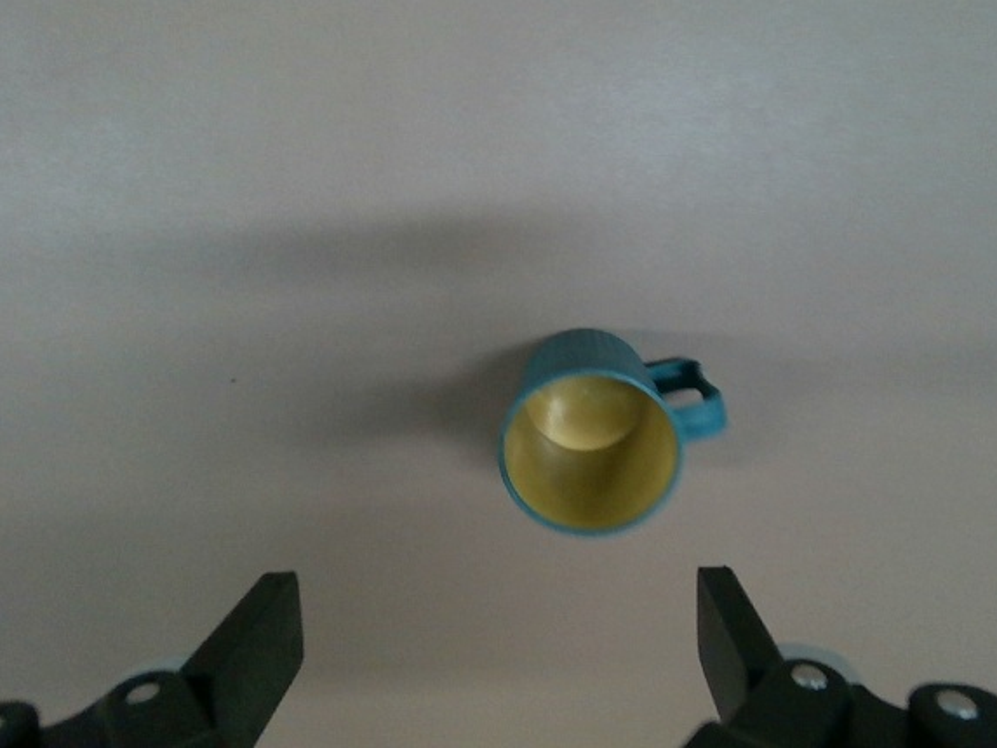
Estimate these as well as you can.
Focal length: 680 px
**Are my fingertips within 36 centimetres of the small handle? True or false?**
true

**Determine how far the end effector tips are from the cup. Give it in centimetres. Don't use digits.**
twenty-four centimetres

